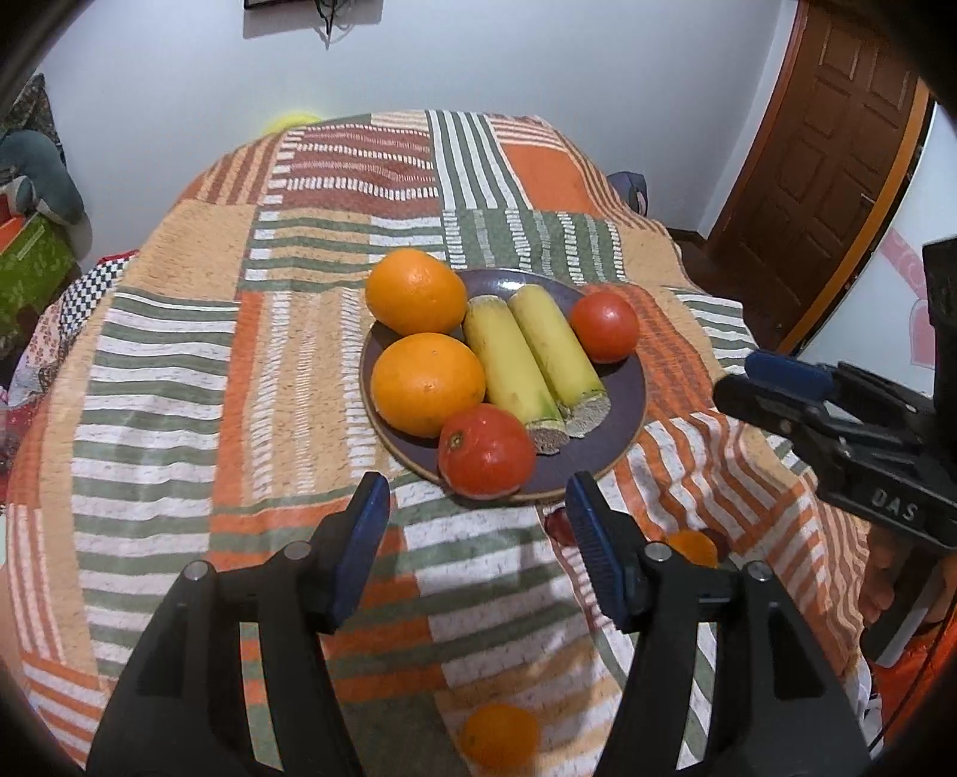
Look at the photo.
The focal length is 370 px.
[request] After rotating the image 180 degrees, would the red tomato at (486, 452) be shown higher than the small orange at (413, 292)?
[reply] yes
[request] If a hand at the photo's centre retreats from the cloth at (201, 422), does it go right or left?
[reply] right
[request] Pushing a blind up over this picture from the bottom, which disappears first: the small orange at (413, 292) or the red tomato at (486, 452)?
[reply] the red tomato
